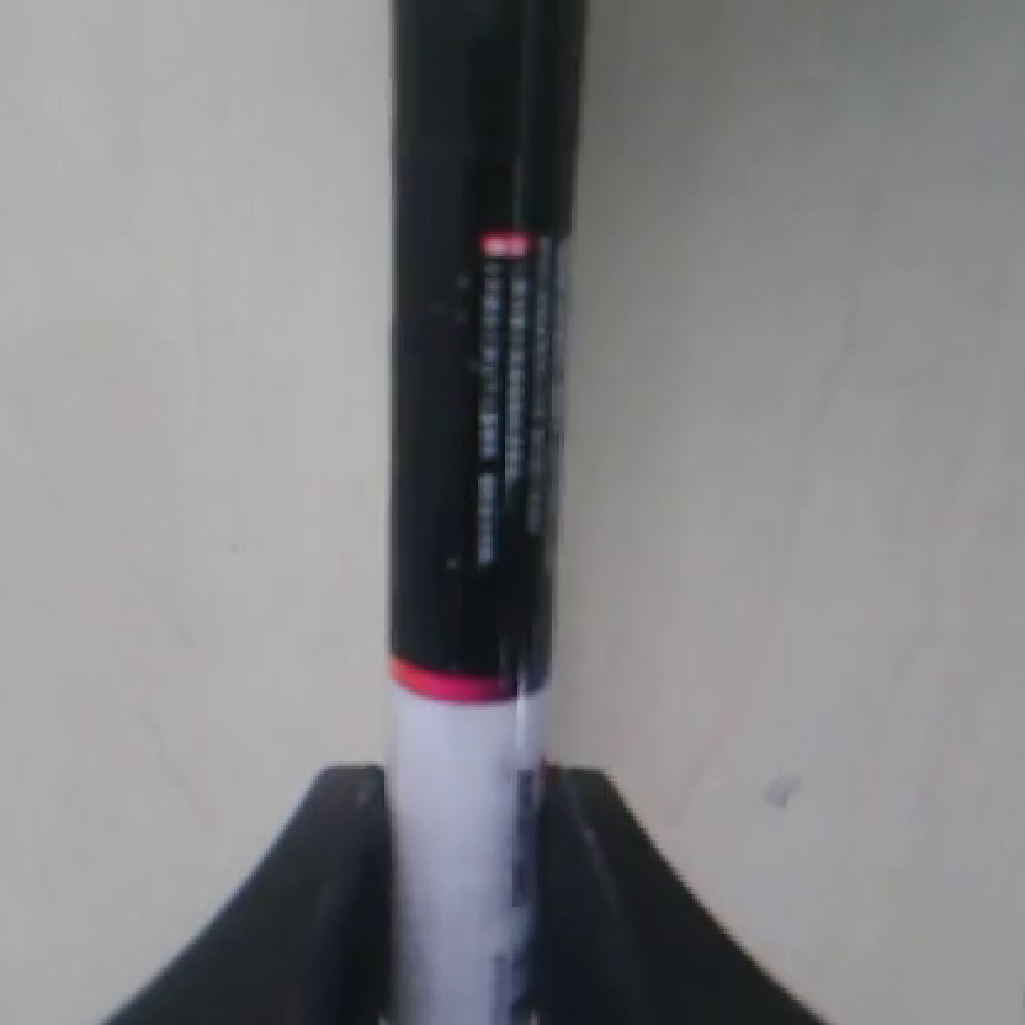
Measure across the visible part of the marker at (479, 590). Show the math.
True size: about 1.2 cm
Edge pixels: (393, 590), (551, 591)
Size in pixels = sqrt((551 - 393)^2 + (591 - 590)^2) = 158 px
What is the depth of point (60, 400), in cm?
13.7
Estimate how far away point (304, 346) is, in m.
0.130
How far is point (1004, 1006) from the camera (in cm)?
15.5
